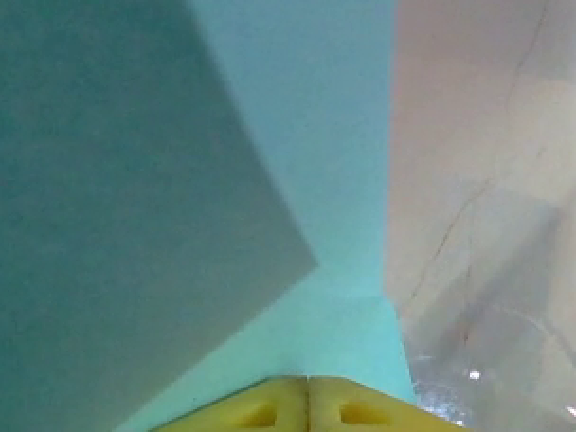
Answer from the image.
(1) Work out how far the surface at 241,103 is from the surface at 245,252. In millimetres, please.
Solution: 18 millimeters
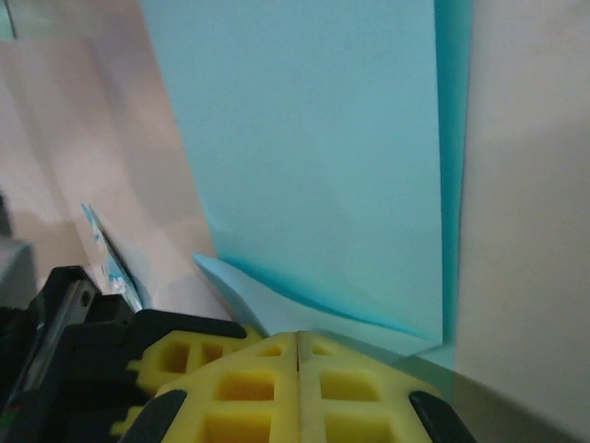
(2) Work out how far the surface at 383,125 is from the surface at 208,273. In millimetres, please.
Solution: 117 millimeters
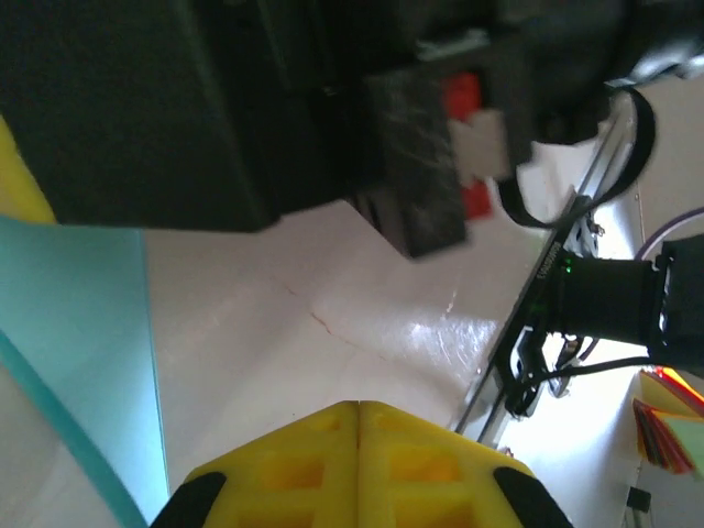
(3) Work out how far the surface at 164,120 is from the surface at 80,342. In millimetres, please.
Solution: 74 millimeters
